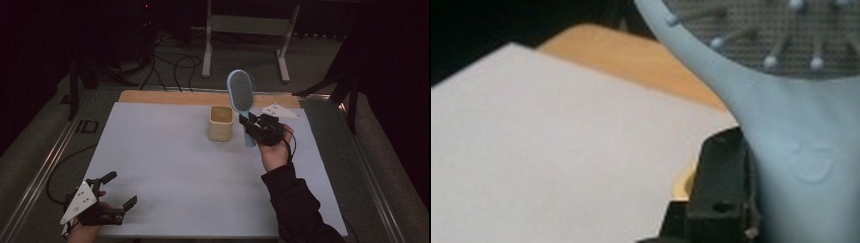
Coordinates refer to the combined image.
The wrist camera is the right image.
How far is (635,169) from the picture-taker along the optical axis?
0.423m

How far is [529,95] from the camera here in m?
0.540

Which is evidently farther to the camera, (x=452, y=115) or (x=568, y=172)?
(x=452, y=115)

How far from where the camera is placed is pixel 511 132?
0.495 m

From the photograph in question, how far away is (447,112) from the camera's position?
542 mm

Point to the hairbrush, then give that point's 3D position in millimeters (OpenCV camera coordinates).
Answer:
[824, 35], at (25, -12, 73)

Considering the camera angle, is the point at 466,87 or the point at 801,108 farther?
the point at 466,87

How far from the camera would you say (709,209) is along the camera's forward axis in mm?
70

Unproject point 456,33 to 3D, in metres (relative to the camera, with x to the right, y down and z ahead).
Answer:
(-0.398, -0.189, 1.281)

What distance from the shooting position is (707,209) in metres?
0.070

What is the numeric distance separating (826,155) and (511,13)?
4.490ft

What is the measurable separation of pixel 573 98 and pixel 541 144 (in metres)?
0.068

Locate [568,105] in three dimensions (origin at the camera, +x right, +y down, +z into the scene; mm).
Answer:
(-67, -14, 514)

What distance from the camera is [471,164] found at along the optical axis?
469 millimetres

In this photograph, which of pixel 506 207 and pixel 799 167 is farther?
pixel 506 207

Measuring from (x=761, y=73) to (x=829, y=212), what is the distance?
0.023 meters

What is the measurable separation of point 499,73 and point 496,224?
220 mm

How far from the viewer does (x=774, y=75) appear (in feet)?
0.249
